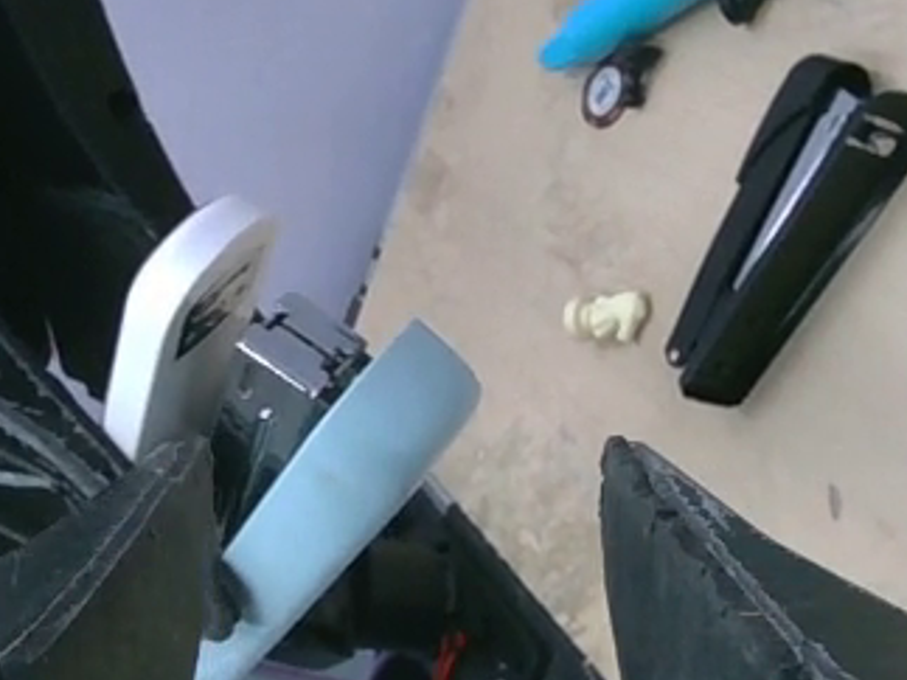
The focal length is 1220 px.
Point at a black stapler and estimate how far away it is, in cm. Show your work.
Pixel: (838, 144)
Edge pixels: (731, 205), (838, 267)
Span in the image = sqrt((838 - 731)^2 + (267 - 205)^2) = 124 px
Real span: about 5.2 cm
Distance = focal length * real span / span in the image = 1220 * 5.2 / 124 = 51.2 cm
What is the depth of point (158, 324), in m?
0.17
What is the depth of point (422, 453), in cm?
17.4
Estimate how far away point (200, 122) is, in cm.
83.9
